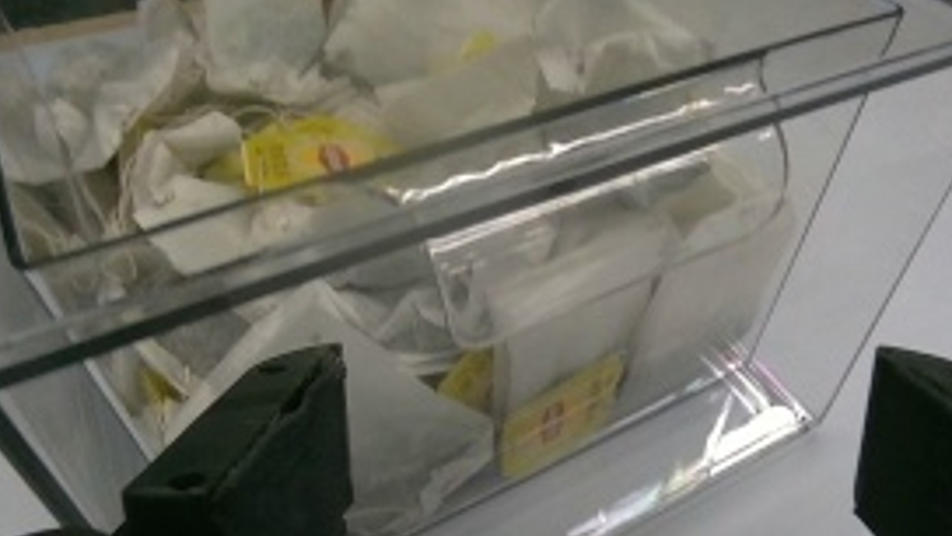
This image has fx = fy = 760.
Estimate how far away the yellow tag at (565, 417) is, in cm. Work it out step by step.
True span ≈ 3.2 cm
Opposite edges: (501, 456), (618, 386)
Span in pixels = √((618 - 501)² + (456 - 386)²) = 136 px
Depth = focal length · true span / span in pixels = 760 · 3.2 / 136 = 17.9 cm
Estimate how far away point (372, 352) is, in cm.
13.2
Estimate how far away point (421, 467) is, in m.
0.157
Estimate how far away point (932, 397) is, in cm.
8.3
